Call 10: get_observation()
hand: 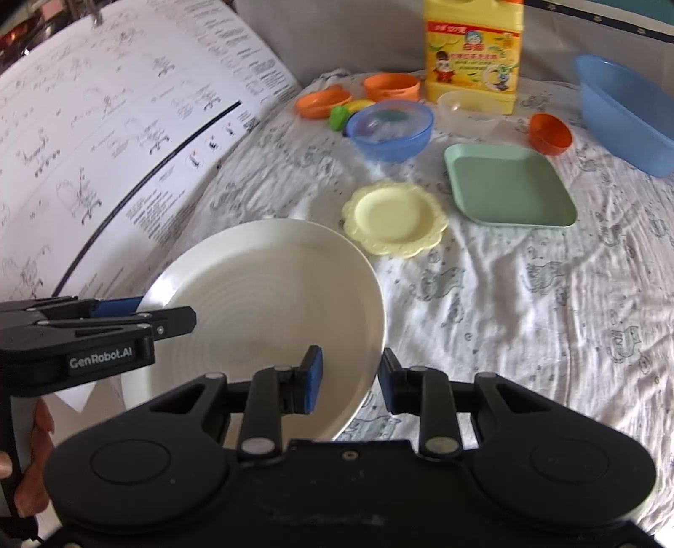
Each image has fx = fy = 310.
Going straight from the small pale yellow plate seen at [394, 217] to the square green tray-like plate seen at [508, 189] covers 13.9 centimeters.
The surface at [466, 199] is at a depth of 30.6 centimeters.
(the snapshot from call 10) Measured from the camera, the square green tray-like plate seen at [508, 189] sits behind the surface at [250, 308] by 11.7 centimeters.
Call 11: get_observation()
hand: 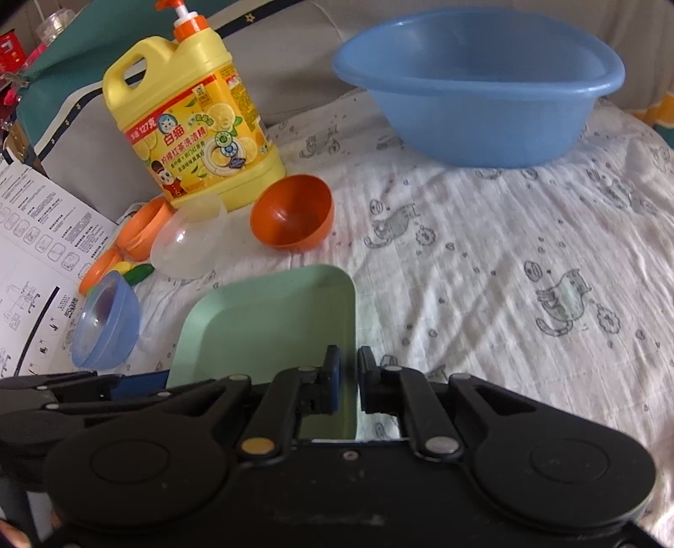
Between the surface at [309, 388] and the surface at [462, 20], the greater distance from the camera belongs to the surface at [462, 20].
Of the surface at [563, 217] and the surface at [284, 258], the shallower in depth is the surface at [563, 217].
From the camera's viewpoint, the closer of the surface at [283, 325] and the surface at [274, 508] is the surface at [274, 508].
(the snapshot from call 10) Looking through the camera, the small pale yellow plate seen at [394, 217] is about 29.7 centimeters away.
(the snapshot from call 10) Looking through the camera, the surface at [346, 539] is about 3.5 centimeters away.
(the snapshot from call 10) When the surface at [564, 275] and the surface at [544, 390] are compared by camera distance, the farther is the surface at [564, 275].
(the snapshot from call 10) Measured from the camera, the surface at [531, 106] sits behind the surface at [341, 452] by 34.9 centimeters.
